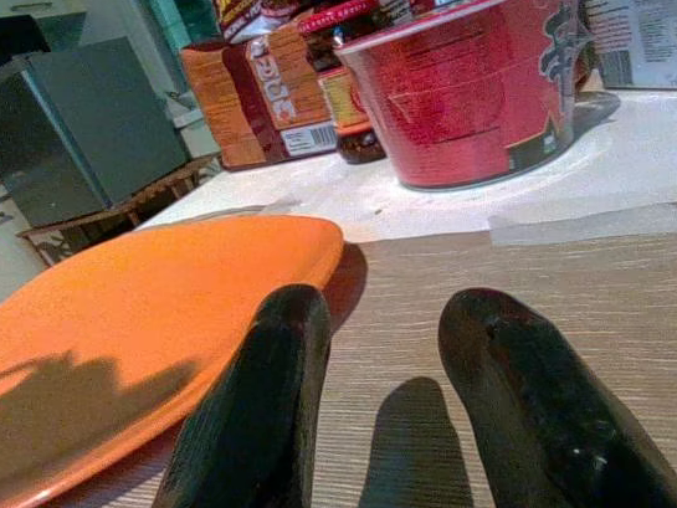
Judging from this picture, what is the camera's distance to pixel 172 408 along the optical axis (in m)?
0.146

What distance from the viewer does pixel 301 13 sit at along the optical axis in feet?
1.360

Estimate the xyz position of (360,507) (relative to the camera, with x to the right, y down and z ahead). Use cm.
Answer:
(0.5, 5.4, 10.4)

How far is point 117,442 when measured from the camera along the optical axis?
5.16 inches

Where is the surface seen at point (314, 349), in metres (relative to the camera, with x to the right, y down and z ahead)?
(-0.004, 0.017, 0.087)

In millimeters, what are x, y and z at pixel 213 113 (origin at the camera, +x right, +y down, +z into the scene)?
(-122, -136, 493)

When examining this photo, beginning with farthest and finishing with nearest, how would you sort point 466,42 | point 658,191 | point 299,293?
1. point 466,42
2. point 658,191
3. point 299,293

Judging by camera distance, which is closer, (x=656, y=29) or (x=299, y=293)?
(x=299, y=293)

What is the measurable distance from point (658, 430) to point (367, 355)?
0.259 feet

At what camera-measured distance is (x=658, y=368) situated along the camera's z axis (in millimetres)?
111

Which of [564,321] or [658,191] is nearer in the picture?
[564,321]

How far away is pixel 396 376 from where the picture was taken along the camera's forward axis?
139mm

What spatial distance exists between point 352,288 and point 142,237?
0.167 m

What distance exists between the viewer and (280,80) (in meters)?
0.434

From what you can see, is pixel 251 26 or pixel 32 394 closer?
pixel 32 394

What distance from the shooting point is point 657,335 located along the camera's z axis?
11.9cm

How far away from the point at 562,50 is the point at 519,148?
48 millimetres

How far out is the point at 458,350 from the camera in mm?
100

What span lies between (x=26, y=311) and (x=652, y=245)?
29.7 centimetres

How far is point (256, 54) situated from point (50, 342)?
0.296 metres

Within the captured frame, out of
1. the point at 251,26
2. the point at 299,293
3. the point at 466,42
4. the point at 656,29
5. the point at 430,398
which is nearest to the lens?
the point at 299,293

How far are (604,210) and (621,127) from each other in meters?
0.109

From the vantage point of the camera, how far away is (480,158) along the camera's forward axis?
0.821 feet
